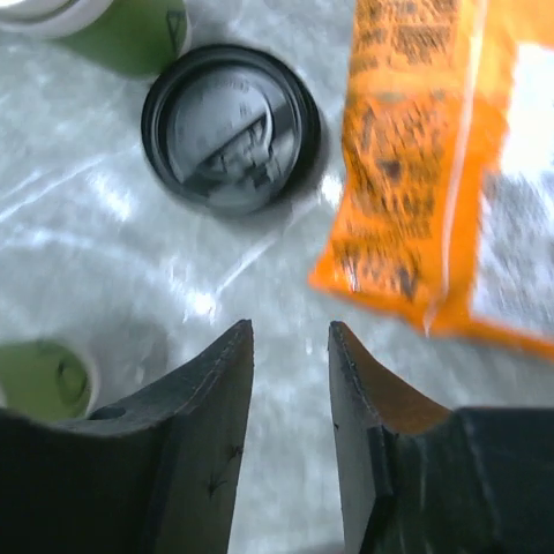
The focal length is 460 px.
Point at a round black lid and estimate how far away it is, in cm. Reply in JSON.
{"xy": [231, 128], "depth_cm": 26.3}
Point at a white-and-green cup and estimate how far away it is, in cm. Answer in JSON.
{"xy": [124, 29], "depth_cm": 22.5}
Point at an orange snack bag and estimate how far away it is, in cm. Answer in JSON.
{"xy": [483, 173], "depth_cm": 23.6}
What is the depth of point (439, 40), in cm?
23.3
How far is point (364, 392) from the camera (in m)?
0.09
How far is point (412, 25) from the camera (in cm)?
23.6
